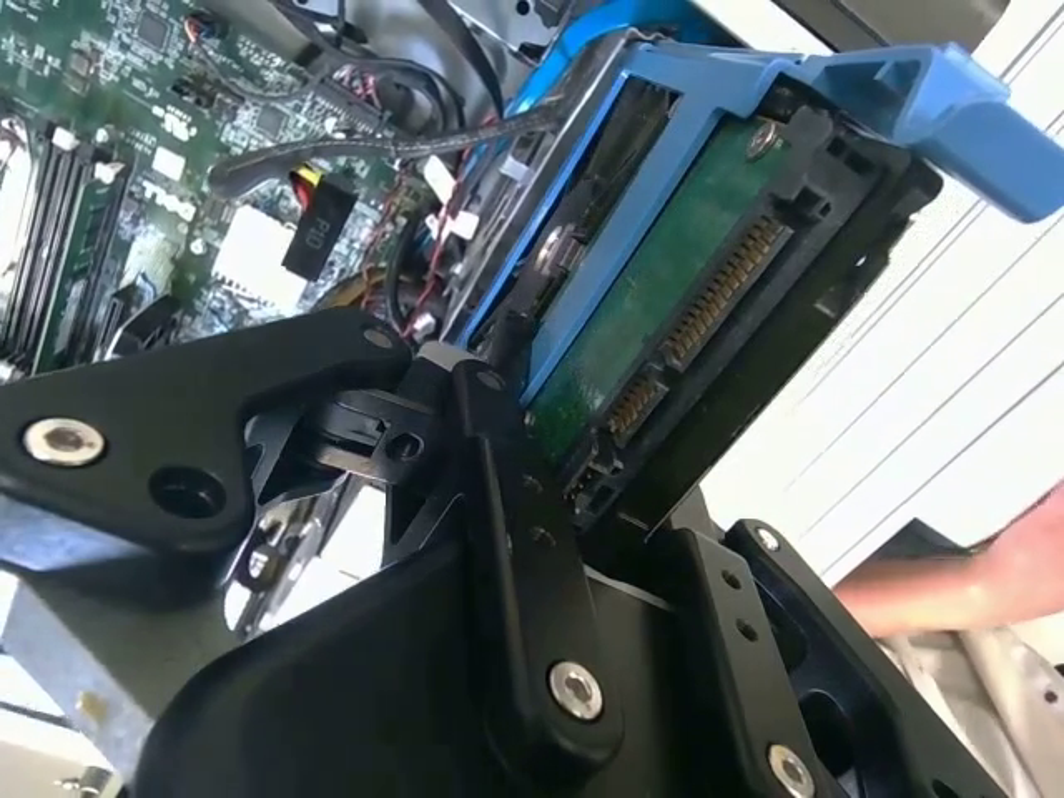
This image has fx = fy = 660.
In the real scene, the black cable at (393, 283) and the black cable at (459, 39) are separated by 11 centimeters, point to point.
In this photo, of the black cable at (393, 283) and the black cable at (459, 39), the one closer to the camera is the black cable at (459, 39).
